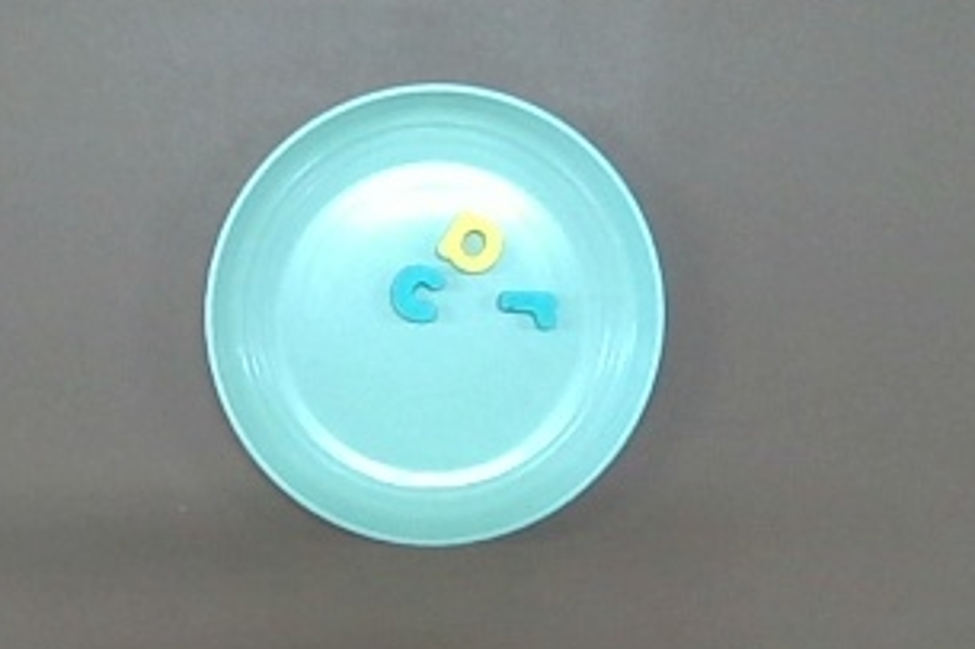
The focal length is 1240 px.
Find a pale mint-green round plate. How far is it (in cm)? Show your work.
Position in the image: (439, 279)
Edges: (274, 154), (597, 477)
Size in the image = √((597 - 274)² + (477 - 154)²) = 457 px
Actual size ≈ 19.7 cm
Distance = focal length · actual size / size in the image = 1240 · 19.7 / 457 = 53.5 cm
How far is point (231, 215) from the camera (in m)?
0.52
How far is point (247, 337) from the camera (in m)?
0.54
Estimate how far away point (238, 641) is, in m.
0.58
